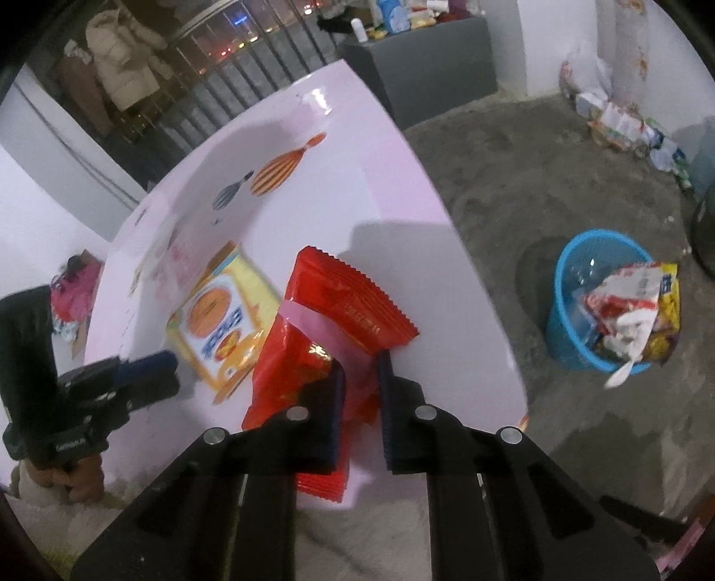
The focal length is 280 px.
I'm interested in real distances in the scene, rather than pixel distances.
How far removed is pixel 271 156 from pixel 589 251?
0.544m

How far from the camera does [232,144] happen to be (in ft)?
1.275

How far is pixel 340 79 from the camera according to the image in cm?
35.4

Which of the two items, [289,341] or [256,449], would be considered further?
[289,341]

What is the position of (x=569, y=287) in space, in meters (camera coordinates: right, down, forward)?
(0.356, -0.014, 0.387)

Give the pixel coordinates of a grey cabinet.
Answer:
(428, 67)

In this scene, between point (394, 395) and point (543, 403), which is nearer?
point (394, 395)

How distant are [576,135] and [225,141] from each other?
3.771ft

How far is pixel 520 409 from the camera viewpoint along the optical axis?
13.5cm

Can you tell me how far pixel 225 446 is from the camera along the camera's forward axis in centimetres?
6.6

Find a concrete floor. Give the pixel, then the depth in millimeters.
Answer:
(513, 191), 691 millimeters

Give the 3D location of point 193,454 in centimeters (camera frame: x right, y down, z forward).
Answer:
(-5.0, 4.6, 5.9)

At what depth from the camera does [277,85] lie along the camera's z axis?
1666 mm

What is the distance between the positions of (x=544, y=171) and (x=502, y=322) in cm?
53.2

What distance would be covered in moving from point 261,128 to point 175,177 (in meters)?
0.268

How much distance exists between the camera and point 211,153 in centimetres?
41.4

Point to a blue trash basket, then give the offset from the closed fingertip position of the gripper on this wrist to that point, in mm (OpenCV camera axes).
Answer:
(599,304), offset (372, -22, 194)

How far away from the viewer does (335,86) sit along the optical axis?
1.143ft

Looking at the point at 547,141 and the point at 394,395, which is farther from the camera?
the point at 547,141

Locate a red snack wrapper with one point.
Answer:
[344, 304]

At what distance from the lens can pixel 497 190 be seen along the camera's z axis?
2.333 feet
